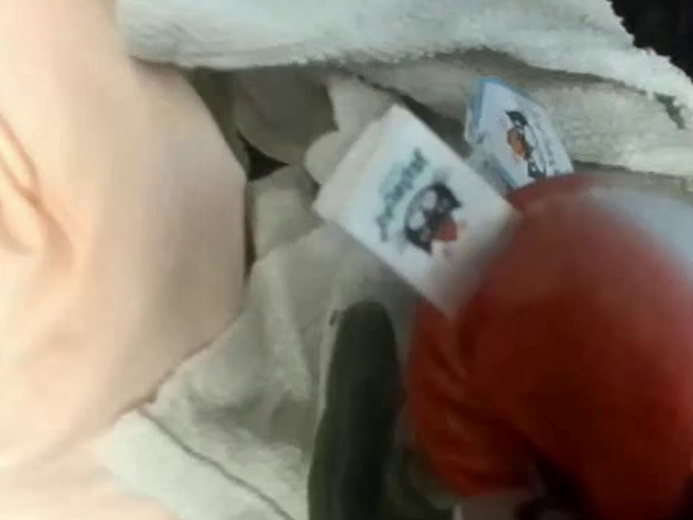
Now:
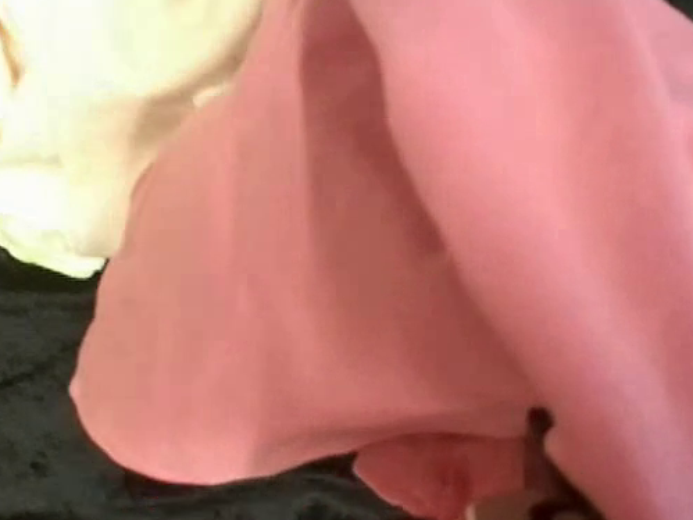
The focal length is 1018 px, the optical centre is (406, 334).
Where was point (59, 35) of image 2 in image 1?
out of view
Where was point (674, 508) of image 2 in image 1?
moved
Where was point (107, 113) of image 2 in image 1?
out of view
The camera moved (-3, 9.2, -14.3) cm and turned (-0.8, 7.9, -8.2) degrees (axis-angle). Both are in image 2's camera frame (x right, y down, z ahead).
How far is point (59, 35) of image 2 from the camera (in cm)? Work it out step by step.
Match in image 1: out of view, so can't triangulate
Estimated depth ≈ 34.5 cm
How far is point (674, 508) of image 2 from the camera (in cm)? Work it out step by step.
Match in image 1: it moved, so can't triangulate
Estimated depth ≈ 12.3 cm
